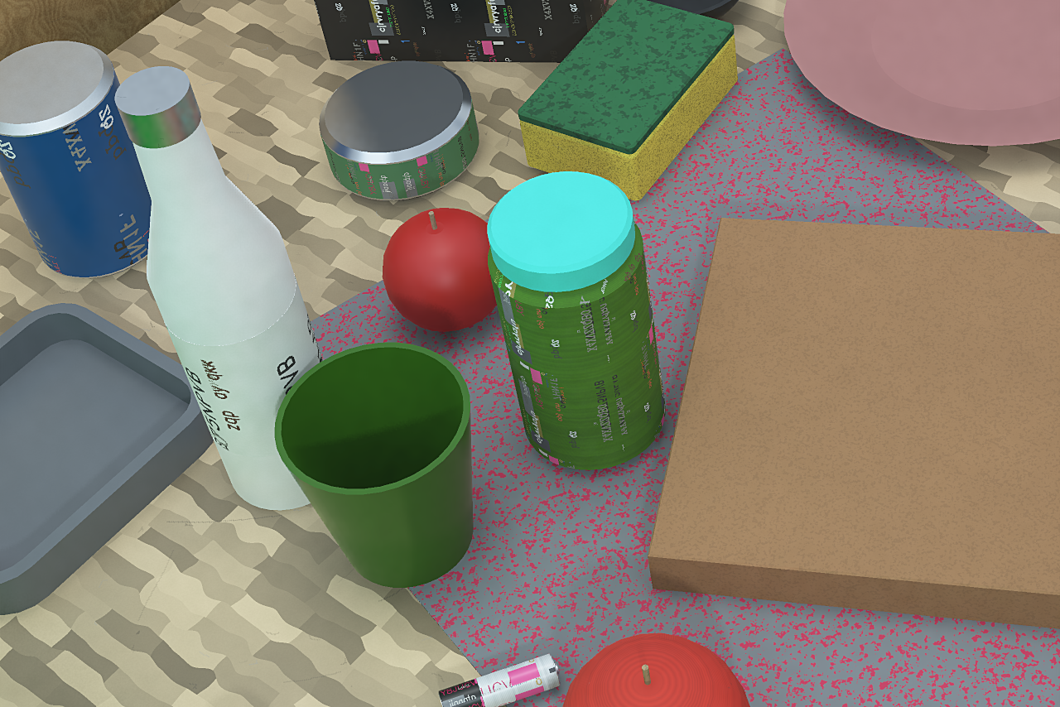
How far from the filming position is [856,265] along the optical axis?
897mm

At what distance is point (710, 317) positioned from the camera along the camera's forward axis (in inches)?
34.94

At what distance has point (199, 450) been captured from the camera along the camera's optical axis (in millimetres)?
908

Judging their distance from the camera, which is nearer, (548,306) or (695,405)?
(548,306)

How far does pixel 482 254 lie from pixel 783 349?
15.4 cm

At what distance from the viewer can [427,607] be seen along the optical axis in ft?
2.718

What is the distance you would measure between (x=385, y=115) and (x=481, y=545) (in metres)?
0.278

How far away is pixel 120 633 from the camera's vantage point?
2.770 feet

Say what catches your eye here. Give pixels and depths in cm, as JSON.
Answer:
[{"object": "bottle", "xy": [219, 286], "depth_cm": 77.3}, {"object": "can", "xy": [399, 131], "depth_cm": 100.1}]

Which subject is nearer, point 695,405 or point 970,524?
point 970,524

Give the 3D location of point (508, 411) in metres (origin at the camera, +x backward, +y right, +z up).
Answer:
(-0.900, -0.010, -0.028)

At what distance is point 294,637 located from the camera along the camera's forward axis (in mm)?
829

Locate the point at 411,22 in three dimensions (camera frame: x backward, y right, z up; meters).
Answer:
(-1.075, -0.068, 0.191)

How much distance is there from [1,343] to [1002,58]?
555 mm

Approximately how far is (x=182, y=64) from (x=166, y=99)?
1.363ft

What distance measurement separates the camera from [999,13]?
1.044 meters

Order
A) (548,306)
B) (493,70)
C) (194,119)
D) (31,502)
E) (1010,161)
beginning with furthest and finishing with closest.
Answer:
(493,70)
(1010,161)
(31,502)
(548,306)
(194,119)

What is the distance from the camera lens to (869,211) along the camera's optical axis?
0.957m
